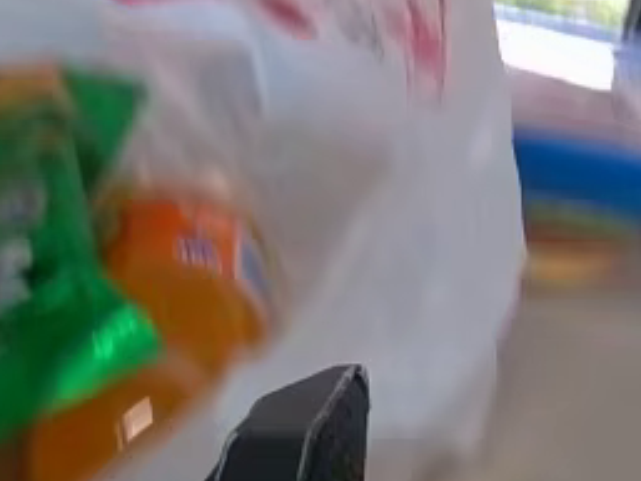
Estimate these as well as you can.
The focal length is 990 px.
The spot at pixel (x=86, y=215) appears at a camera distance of 20.7 cm.
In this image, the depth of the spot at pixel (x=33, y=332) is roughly 19.5 cm.
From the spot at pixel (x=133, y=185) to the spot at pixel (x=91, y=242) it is 2.0 cm.
